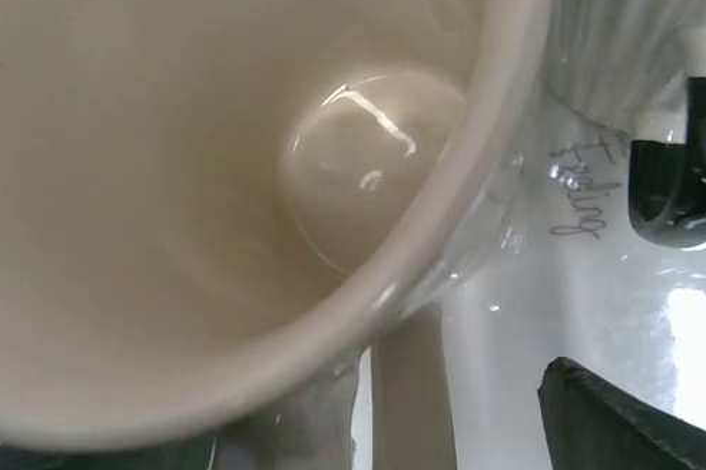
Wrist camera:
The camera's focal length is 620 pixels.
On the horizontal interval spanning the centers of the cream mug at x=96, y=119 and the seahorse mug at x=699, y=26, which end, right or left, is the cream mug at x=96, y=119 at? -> left
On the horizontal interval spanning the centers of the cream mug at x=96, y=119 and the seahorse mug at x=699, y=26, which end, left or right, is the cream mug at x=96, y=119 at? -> left
